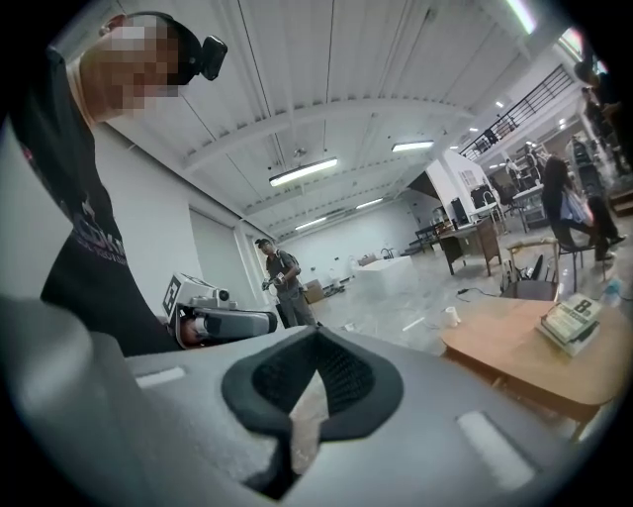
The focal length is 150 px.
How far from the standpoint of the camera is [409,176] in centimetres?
442.4

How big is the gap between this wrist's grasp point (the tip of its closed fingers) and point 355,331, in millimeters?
2200

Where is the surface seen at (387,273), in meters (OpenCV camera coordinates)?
(1.286, 0.387, 2.614)

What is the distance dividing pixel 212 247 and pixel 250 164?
1.502m

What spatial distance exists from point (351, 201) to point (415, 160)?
2.361m

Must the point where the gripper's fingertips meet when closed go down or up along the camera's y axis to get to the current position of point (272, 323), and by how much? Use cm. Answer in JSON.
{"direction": "down", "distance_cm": 2.5}

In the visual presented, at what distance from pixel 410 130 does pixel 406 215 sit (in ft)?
9.890

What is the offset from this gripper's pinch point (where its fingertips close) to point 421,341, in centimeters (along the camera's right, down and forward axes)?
(102.6, 81.2, 105.9)

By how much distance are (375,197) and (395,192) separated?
81.7 cm

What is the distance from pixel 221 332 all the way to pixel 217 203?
3.085 metres

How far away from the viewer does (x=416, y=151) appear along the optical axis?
3205 mm

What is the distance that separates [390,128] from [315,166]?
1704mm

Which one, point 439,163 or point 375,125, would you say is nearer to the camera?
point 375,125

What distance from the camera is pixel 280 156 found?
2.160 meters

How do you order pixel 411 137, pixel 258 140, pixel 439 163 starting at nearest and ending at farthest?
pixel 258 140 < pixel 411 137 < pixel 439 163

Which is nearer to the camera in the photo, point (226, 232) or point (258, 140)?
point (258, 140)

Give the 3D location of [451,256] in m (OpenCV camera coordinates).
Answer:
(2.342, 0.070, 2.105)

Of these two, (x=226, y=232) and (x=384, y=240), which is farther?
(x=384, y=240)

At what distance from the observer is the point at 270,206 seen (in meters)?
3.285

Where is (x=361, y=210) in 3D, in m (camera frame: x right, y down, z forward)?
(1.492, -1.459, 4.902)

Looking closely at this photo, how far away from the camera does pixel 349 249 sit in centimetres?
488.3

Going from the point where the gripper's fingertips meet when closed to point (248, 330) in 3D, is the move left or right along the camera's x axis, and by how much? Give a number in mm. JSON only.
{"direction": "left", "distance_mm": 67}

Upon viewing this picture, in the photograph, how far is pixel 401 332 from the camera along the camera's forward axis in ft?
4.844

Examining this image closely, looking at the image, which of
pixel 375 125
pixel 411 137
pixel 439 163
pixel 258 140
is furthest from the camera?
pixel 439 163

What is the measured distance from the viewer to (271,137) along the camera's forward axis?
67.27 inches

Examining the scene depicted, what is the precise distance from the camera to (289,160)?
2321mm

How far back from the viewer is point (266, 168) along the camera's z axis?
2.291 m
